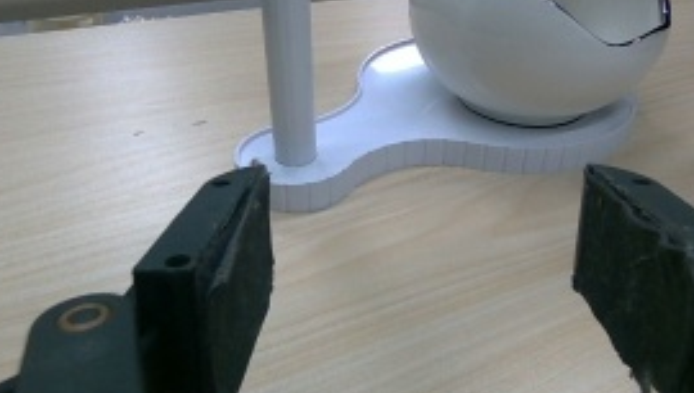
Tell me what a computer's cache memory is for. Cache memory keeps frequently used data close to the processor so it can be reached quickly.
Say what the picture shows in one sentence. A gripper's two dark fingers are open in front of a white rounded container and an upright post on a pale curved base.
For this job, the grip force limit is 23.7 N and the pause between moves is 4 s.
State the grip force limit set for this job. The grip force limit is 23.7 N.
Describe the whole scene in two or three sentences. A light wood-grain surface holds a pale, curvy base with an upright post on its left and a white, rounded container with a jagged opening on its right. Two dark, worn-looking gripper fingers reach in from the lower left and right, with empty surface between them.
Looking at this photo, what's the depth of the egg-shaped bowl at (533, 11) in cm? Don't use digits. Twenty-three centimetres.
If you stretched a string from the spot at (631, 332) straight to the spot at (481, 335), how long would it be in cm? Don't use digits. Eleven centimetres.
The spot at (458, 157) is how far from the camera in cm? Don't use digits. Twenty-eight centimetres.
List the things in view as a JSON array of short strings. ["white rounded container with a jagged opening", "pale curved base", "pale upright post", "two dark gripper fingers", "light wood-grain surface"]
